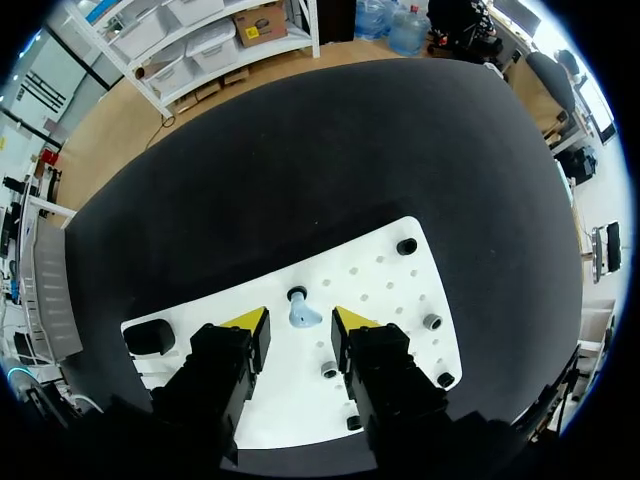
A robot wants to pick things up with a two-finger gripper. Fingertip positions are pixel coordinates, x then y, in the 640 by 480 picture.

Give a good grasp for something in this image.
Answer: [[277, 317], [328, 288]]

